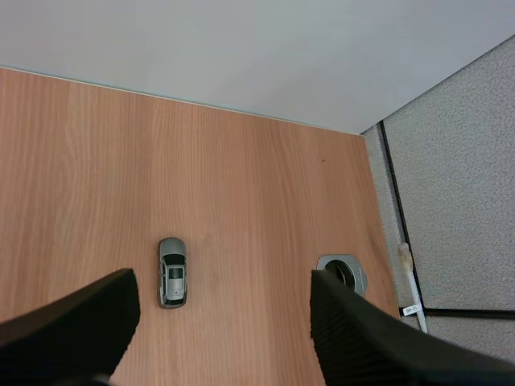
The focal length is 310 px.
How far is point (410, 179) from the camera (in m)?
0.436
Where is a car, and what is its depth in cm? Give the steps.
Pixel: (172, 248)
Endpoints: (173, 237), (173, 308)
Span in the image = 308 − 237 = 71 px
True span ≈ 6.8 cm
Depth = focal length × true span / span in the image = 310 × 6.8 / 71 = 29.7 cm
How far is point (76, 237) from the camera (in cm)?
29.0
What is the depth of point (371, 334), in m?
0.068
